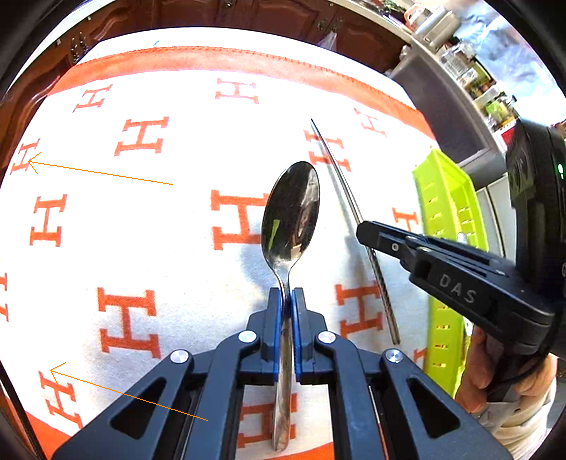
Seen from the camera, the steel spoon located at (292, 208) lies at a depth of 11.8 centimetres.
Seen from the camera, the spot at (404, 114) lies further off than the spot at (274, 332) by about 21.4 centimetres.
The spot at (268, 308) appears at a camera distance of 10.1 centimetres.
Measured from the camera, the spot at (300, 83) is 22.2 centimetres away.
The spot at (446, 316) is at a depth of 16.4 centimetres.
